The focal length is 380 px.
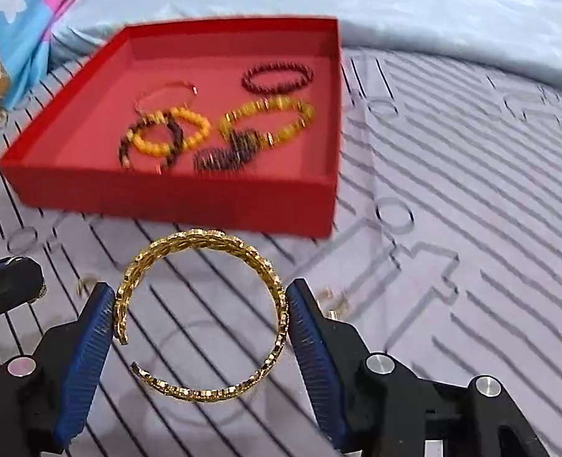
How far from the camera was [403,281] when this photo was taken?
0.719 feet

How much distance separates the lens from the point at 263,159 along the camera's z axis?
0.934 feet

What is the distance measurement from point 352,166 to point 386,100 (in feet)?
0.32

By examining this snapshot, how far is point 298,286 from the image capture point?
119mm

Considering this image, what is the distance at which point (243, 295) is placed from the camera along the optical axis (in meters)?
0.22

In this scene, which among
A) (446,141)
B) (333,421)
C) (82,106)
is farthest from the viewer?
(82,106)

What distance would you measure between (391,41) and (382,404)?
403mm

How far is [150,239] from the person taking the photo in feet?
0.79

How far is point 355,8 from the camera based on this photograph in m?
0.40

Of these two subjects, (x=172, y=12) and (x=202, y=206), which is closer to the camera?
(x=202, y=206)

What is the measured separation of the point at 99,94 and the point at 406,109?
0.30 meters

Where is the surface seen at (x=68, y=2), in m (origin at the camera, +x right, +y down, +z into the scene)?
(-0.328, -0.366, 0.473)

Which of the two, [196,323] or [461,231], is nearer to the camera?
[196,323]

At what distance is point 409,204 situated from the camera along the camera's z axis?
0.25 meters

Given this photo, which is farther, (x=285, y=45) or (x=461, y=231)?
(x=285, y=45)

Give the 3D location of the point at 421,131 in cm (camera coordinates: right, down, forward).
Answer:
(12.1, -7.7, 30.2)

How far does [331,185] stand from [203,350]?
110 mm

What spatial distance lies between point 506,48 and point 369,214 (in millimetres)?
307

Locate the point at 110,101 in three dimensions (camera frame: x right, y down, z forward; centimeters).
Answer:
(-17.2, -13.1, 35.2)

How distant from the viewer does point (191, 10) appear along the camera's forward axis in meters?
0.41

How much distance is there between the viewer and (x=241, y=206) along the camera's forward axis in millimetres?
224

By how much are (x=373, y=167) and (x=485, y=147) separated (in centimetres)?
11.0

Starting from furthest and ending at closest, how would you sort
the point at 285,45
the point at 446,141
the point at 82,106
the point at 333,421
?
the point at 285,45 > the point at 82,106 > the point at 446,141 > the point at 333,421
